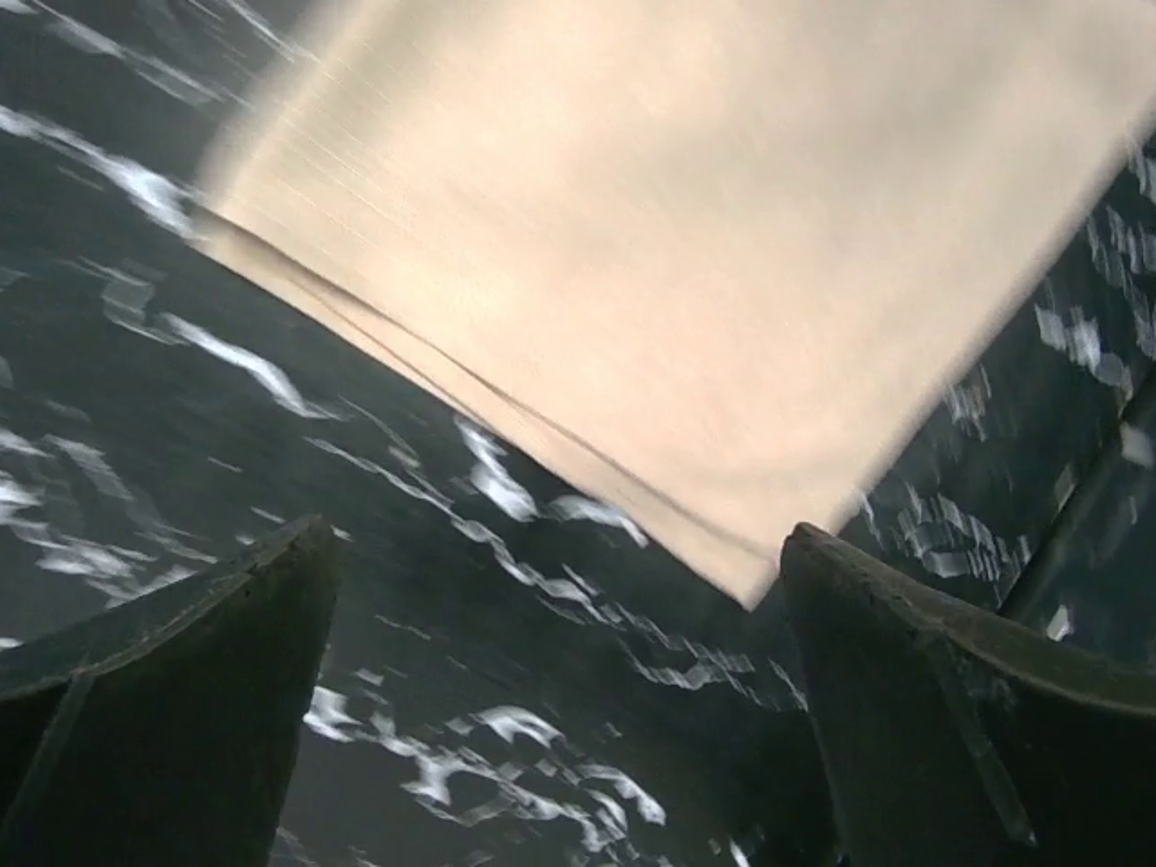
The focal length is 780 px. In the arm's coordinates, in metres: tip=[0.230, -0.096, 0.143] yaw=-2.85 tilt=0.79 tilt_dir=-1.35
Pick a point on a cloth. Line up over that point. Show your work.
Cloth: at (681, 224)
Spot straight below the gripper: (535, 457)
Gap right in the picture ~ 0.052 m
Gap up in the picture ~ 0.083 m
Picture right, in the arm's axes = (cos(yaw), sin(yaw)) = (cos(-2.85), sin(-2.85)) = (-0.958, -0.287)
Picture up, in the arm's axes = (-sin(yaw), cos(yaw)) = (0.287, -0.958)
Move = gap right * picture right + gap up * picture up = 0.052 * (-0.958, -0.287) + 0.083 * (0.287, -0.958) = (-0.026, -0.094) m
Target = tip + move = (0.230, -0.096) + (-0.026, -0.094) = (0.204, -0.190) m
Distance to move = sqrt((-0.026)**2 + (-0.094)**2) = 0.098 m
Lined up before moving (within 0.02 m)? 0.098 >= 0.02, so no
